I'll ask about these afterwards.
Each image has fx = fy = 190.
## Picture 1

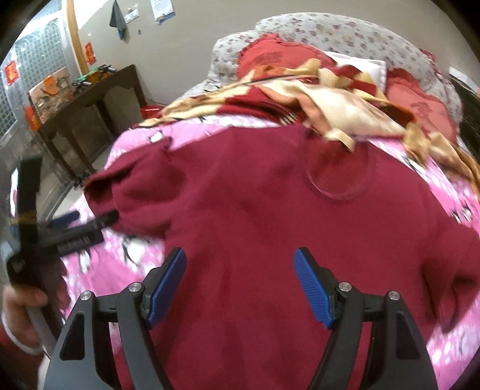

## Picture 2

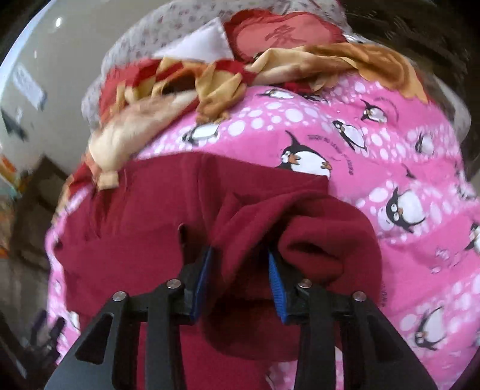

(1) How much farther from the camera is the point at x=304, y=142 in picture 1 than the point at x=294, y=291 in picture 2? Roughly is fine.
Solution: 15 cm.
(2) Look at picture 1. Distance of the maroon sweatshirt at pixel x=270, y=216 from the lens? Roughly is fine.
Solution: 19 cm.
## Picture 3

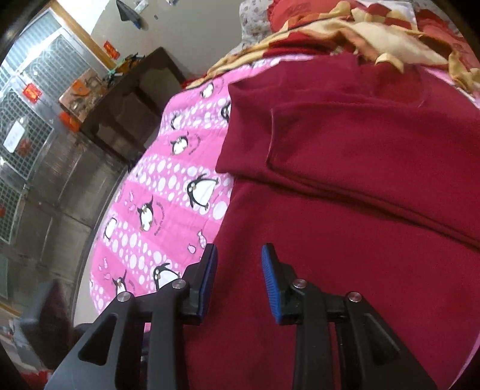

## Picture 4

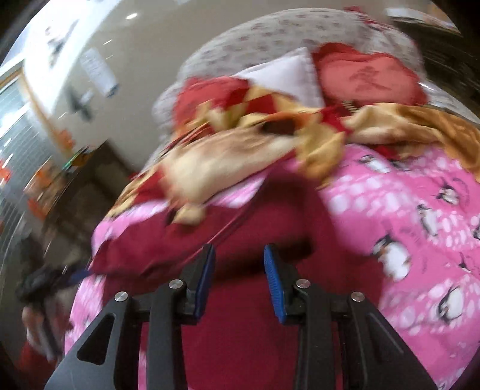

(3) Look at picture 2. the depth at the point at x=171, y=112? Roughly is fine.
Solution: 24 cm.
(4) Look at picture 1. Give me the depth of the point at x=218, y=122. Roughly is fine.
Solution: 31 cm.
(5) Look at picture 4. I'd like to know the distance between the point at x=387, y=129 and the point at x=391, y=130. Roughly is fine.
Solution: 1 cm.
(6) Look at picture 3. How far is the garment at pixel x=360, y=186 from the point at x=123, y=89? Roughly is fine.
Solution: 166 cm.
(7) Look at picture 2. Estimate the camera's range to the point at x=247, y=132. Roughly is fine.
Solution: 18 cm.
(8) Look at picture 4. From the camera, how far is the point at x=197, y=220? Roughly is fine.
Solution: 24 cm.
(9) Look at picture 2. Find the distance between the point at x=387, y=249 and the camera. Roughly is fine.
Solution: 12 cm.
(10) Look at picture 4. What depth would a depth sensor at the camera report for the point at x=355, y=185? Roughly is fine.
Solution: 18 cm.
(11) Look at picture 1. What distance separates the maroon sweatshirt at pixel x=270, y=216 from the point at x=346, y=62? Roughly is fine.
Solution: 70 cm.
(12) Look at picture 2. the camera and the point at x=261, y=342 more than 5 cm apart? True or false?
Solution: True.
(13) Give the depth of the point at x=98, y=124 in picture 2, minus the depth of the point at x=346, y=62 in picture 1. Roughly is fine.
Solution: 19 cm.
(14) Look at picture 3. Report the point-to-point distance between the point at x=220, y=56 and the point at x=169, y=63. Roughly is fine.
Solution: 56 cm.
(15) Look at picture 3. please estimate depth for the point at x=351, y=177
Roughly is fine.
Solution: 14 cm.
